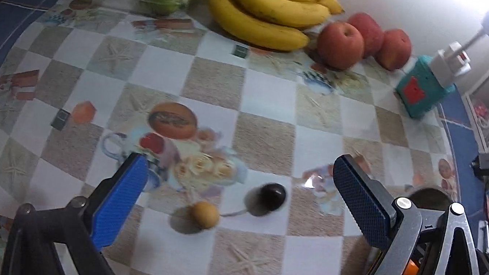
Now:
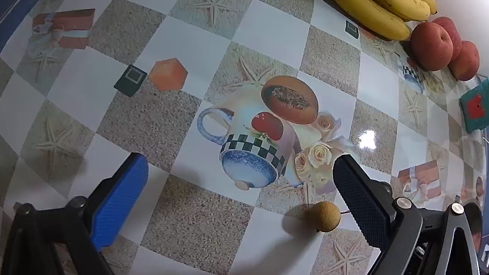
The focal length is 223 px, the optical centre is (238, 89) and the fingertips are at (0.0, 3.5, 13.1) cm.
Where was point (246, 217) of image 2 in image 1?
[138, 215]
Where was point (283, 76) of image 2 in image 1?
[165, 102]
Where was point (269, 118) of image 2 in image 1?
[153, 137]
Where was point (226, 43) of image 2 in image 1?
[123, 84]
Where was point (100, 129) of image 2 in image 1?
[42, 154]
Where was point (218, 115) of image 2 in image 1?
[114, 138]
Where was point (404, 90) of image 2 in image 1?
[304, 94]
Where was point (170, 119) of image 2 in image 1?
[83, 143]
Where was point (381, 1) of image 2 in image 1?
[266, 18]
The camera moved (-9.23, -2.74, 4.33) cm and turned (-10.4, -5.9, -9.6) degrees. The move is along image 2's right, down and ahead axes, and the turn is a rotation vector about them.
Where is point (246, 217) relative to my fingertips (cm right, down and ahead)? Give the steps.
Match in image 1: (138, 215)
Lens distortion: too large to triangulate
Depth by eye ≈ 14.4 cm
Right of the camera ≈ 0.6 cm
Down from the camera ≈ 9.4 cm
Offset = (right, down, depth) - fingertips = (0.6, 9.4, 14.4) - (0.0, 3.5, 13.1) = (0.6, 5.9, 1.3) cm
Between the fingers? no
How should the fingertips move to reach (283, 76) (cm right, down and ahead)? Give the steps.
Match in image 1: (165, 102)
Lens distortion: small
With the camera's turn undone = (165, 102) rotated by (10.4, 5.9, 9.6) degrees = (191, 51)
Shift in x = 191 - 283 = -92 px
Pixels from centre = 191 - 238 = -47 px
Depth = (focal length · move right - pixels from centre · move ahead) / shift = (223 · (-9.23) - (-47) · 4.33) / (-92) = (-2058.29 - (-203.51)) / (-92) = -1854.78 / (-92) = 20.2 cm
Right of the camera = (x - centre x) · depth / focal length = (283 - 238) · 20.2 / 223 = 4.1 cm
Down from the camera = (y - centre y) · depth / focal length = (76 - 89) · 20.2 / 223 = -1.2 cm
Offset = (right, down, depth) - fingertips = (4.1, -1.2, 20.2) - (0.0, 3.5, 13.1) = (4.1, -4.7, 7.1) cm
Between the fingers? no
